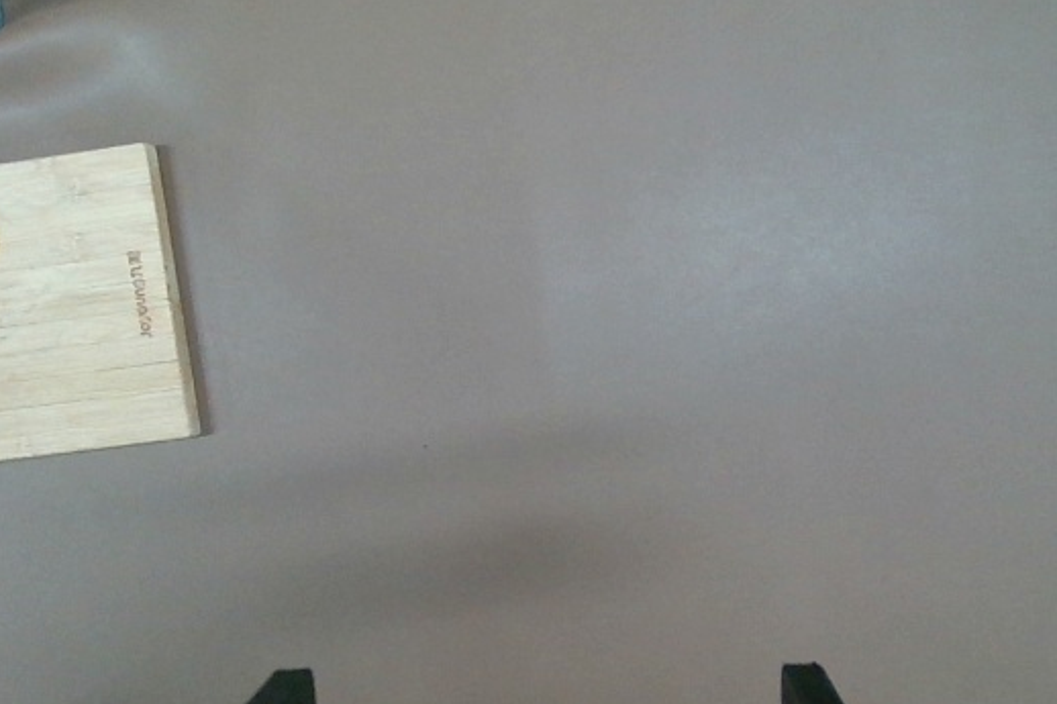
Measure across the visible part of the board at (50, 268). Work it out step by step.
Actual size ≈ 23.5 cm
Edges: (36, 159), (74, 449)
Size in the image = sqrt((74 - 36)^2 + (449 - 159)^2) = 292 px
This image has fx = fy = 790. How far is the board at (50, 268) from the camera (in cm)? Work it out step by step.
Distance = focal length * actual size / size in the image = 790 * 23.5 / 292 = 63.6 cm
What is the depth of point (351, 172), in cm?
62.5
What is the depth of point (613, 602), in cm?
63.9
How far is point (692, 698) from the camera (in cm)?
64.1
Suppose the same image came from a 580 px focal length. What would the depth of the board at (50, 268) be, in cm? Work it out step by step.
Distance = focal length * actual size / size in the image = 580 * 23.5 / 292 = 46.7 cm
